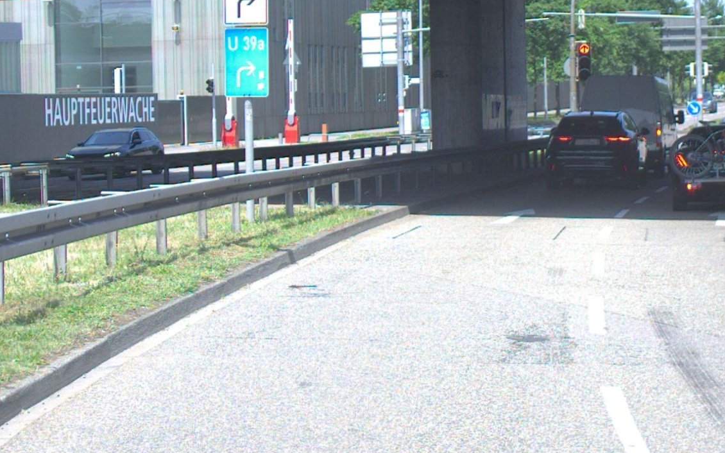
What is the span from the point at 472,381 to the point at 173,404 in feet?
7.28

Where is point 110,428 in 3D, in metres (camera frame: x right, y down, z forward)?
(-1.29, 1.03, 11.22)

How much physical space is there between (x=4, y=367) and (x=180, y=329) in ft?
11.7

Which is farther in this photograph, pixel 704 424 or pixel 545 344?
pixel 545 344

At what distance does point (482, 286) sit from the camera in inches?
816

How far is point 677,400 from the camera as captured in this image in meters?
13.0

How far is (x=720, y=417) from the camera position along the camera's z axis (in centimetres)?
1209

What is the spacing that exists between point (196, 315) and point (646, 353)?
11.7 feet

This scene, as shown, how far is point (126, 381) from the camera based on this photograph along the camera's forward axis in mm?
13349

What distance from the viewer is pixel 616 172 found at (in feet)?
151

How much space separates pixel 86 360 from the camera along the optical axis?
1333 centimetres

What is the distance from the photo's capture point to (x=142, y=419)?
11639 mm

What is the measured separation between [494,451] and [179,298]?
252 inches

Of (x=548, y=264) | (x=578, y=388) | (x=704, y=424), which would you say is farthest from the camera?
(x=548, y=264)

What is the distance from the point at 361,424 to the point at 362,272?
35.8ft

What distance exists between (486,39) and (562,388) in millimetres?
39100

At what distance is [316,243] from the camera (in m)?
24.7

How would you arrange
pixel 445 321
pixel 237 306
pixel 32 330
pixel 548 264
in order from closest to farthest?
pixel 32 330
pixel 445 321
pixel 237 306
pixel 548 264

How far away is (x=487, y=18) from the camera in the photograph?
5203 cm

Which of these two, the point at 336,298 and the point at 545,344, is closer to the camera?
the point at 545,344

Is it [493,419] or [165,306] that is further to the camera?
[165,306]

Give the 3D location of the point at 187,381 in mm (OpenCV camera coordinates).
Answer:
(-1066, 934, 13351)

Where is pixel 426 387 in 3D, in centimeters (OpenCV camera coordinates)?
(39, 96, 1324)
